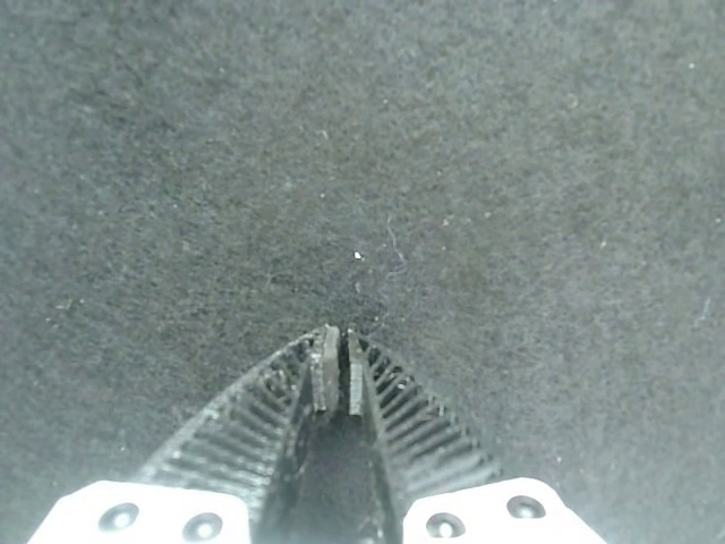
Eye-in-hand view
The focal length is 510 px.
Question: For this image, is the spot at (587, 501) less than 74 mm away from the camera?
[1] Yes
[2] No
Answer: 2

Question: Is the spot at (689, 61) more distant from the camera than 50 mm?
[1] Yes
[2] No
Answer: 1

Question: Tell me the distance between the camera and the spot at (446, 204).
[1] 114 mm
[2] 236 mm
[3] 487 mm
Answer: 1

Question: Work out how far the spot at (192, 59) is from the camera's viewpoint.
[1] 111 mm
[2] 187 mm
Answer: 1

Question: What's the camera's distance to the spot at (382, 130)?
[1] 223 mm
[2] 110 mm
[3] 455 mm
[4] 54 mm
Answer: 2

